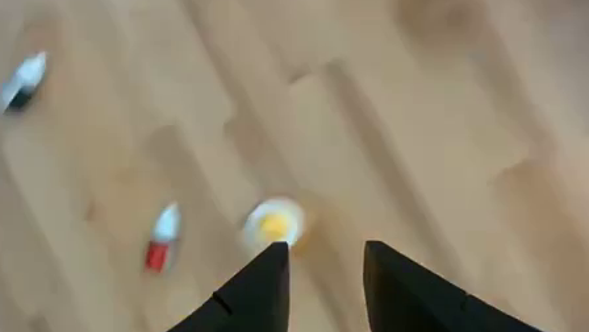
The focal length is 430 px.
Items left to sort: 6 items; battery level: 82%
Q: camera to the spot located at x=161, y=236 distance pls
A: Looks like 30.4cm.
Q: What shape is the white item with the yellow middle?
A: Round
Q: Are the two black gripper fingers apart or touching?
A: The two black gripper fingers are apart, with a gap between them.
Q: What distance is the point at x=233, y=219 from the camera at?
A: I'd say 31.7cm.
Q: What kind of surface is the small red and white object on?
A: The red and white object is on a light brown surface that looks like wood.
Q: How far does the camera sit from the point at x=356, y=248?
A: Somewhere near 30.6cm.
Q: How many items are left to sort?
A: There are 6 items left to sort.
